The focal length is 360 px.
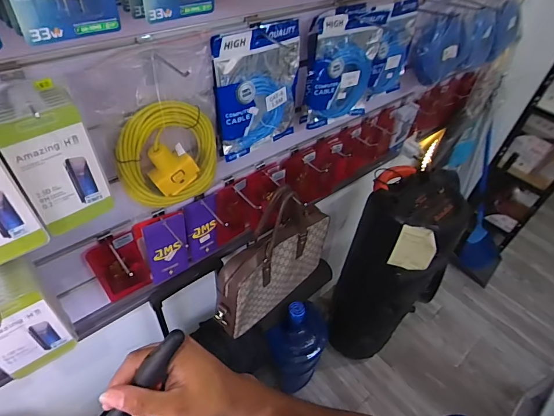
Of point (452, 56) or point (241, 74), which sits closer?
point (241, 74)

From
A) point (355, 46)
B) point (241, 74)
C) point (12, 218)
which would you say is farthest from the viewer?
point (355, 46)

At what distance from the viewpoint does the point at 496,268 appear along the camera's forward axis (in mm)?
1981

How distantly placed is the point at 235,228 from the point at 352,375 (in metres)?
0.99

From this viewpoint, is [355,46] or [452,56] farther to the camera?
[452,56]

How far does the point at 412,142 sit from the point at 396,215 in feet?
1.41

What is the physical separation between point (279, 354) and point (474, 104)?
3.472ft

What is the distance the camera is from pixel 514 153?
5.289 ft

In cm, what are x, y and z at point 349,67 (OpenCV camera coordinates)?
(15.0, -29.3, 74.4)

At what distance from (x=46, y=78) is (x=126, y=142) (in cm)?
12.7

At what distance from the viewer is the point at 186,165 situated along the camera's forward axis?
60.5 cm

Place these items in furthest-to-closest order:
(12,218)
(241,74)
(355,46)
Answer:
(355,46) > (241,74) > (12,218)

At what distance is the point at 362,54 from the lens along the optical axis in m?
0.72

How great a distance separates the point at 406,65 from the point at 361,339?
1012 mm

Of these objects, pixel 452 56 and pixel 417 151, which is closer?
pixel 452 56

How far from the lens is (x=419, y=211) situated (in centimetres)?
98.2

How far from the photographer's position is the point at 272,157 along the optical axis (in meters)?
0.81

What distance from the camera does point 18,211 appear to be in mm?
413

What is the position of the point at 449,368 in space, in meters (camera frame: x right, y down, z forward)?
(0.732, 0.681, 1.522)

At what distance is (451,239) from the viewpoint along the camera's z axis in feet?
3.68

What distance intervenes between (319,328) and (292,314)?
184 millimetres

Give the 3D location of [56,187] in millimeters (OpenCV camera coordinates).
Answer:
(-274, -25, 444)

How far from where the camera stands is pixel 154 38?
48.9 centimetres
